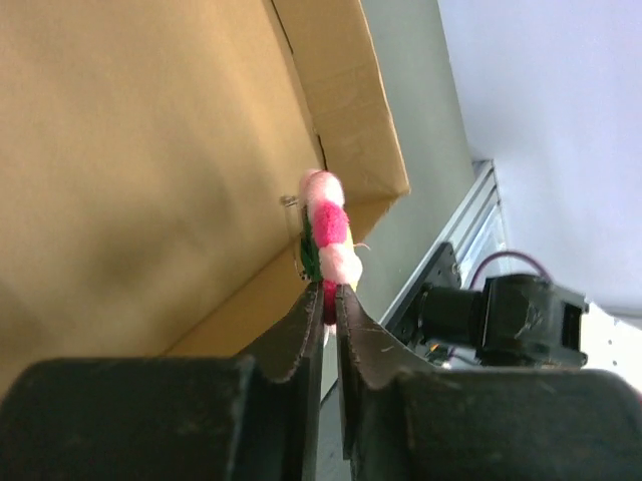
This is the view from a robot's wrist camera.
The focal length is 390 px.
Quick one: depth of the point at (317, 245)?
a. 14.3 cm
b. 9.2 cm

a

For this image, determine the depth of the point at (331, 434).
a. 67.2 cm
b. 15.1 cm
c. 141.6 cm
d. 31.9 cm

d

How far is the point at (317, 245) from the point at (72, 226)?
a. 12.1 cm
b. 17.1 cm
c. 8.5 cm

a

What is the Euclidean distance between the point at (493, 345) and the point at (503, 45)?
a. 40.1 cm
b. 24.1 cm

a

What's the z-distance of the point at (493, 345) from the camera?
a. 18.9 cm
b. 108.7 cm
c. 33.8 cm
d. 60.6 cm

c

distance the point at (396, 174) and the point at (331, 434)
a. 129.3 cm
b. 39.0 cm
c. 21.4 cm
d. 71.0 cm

c

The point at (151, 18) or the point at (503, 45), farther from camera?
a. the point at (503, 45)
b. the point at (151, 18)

a

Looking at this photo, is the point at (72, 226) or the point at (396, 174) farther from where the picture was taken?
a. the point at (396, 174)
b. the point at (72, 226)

a

